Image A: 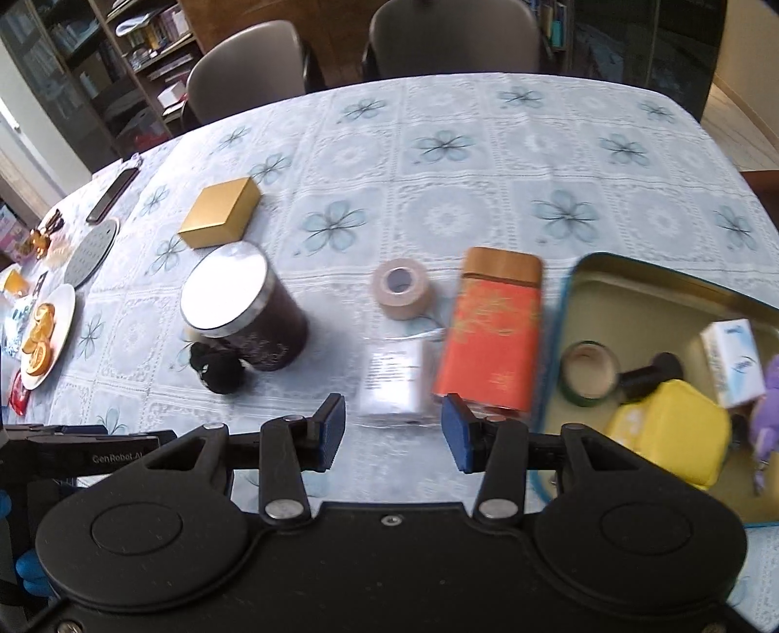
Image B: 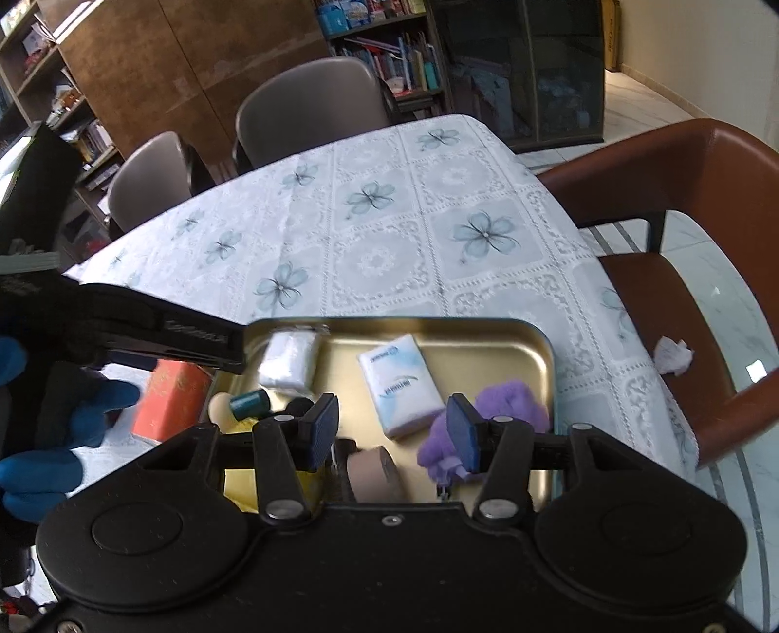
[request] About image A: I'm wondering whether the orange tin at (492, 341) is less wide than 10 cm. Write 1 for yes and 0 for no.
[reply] 1
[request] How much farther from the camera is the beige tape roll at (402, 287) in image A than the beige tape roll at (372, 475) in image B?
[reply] 8.0 cm
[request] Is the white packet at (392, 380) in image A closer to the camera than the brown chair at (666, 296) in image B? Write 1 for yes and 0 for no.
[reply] 1
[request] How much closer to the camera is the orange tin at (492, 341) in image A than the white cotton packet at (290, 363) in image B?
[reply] 9.6 cm
